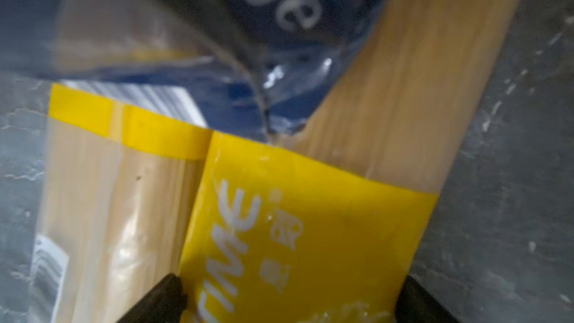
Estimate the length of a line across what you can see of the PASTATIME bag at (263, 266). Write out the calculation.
Physical span: about 7.3 cm
Edge pixels: (183, 246), (396, 300)
Apparent span = sqrt((396 - 183)^2 + (300 - 246)^2) = 220 px
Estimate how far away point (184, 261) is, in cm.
8.7
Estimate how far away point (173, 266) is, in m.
0.09
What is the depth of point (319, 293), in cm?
7.3
